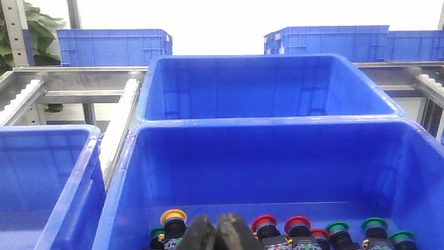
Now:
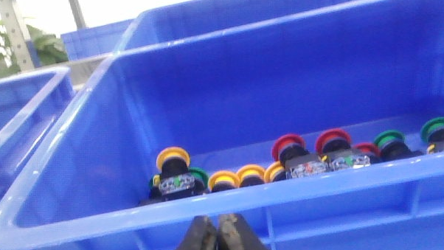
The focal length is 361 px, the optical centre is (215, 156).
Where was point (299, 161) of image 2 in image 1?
[272, 242]
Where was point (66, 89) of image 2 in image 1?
[97, 150]
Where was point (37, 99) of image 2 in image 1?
[81, 166]
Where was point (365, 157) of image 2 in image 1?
[319, 248]
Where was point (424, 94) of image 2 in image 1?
[370, 189]
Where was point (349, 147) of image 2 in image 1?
[309, 235]
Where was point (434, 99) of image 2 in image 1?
[377, 194]
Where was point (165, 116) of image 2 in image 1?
[169, 174]
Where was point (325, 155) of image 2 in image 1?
[291, 239]
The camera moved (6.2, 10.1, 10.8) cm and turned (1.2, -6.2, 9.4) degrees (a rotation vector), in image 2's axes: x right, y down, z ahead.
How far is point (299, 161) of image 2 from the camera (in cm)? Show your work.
Same point in image 1: (272, 242)
Lens distortion: small
With the camera's turn undone = (272, 242) rotated by (-1.2, 6.2, -9.4) degrees = (328, 238)
Shift in y = 238 − 161 = 77 px
Pixels from centre = 238 − 156 = 82 px
Depth = (focal length × move down − pixels from centre × move ahead) / shift = (361 × 10.1 − 82 × 10.8) / 77 = (3646.1 − 885.6) / 77 = 2760.5 / 77 = 35.9 cm
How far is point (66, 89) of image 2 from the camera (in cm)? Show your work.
Same point in image 1: (97, 150)
Lens distortion: small
With the camera's turn undone = (97, 150) rotated by (-1.2, 6.2, -9.4) degrees = (140, 173)
Shift in y = 173 − 89 = 84 px
Pixels from centre = 173 − 156 = 17 px
Depth = (focal length × move down − pixels from centre × move ahead) / shift = (361 × 10.1 − 17 × 10.8) / 84 = (3646.1 − 183.6) / 84 = 3462.5 / 84 = 41.2 cm
